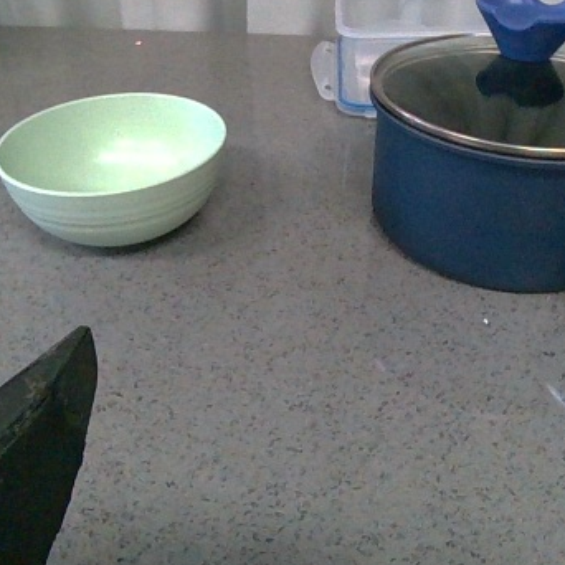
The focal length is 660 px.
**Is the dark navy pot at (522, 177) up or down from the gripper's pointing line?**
down

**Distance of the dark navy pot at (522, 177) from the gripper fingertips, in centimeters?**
22.6

